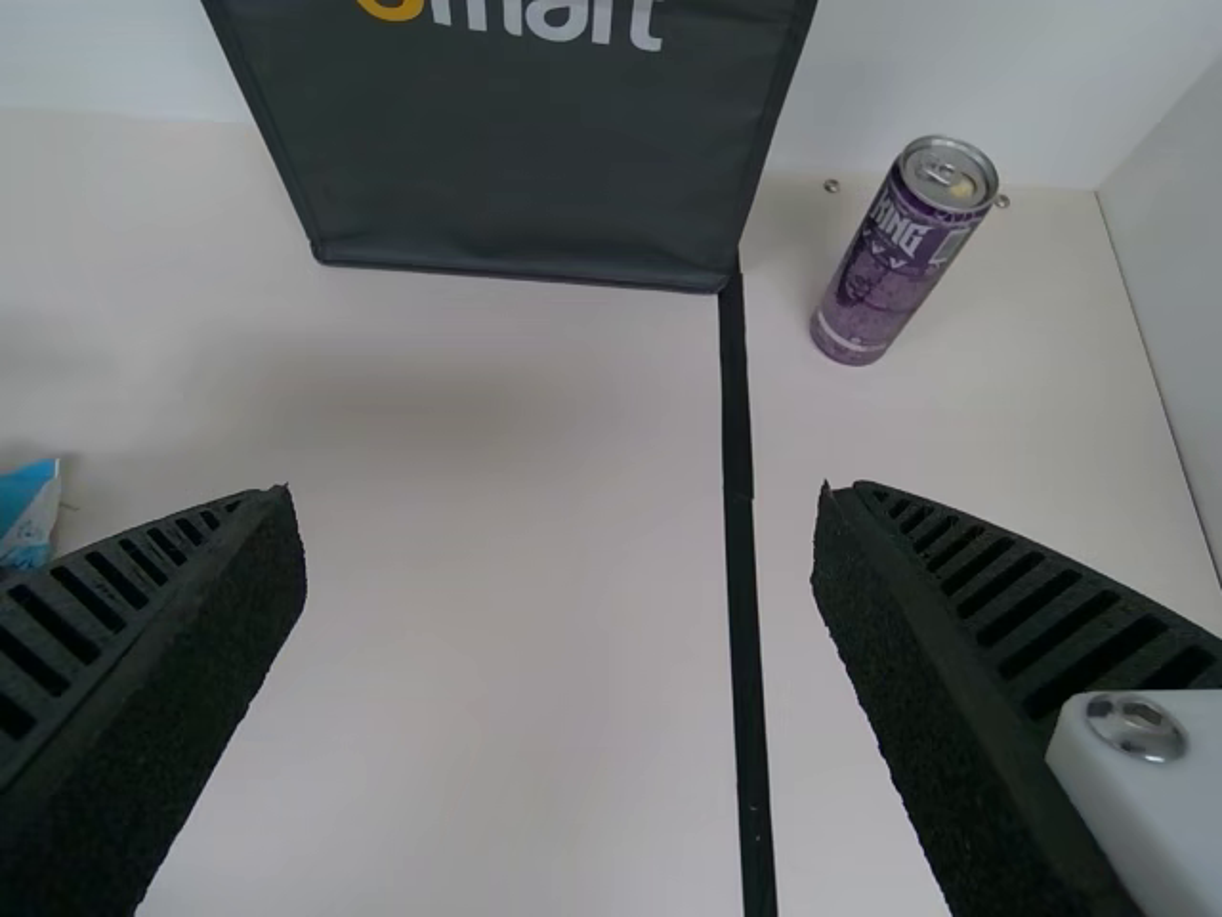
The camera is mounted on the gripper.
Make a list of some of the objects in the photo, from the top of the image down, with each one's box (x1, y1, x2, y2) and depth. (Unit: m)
1. purple soda can: [811, 136, 999, 365], 0.405 m
2. blue plastic packet: [0, 458, 61, 575], 0.424 m

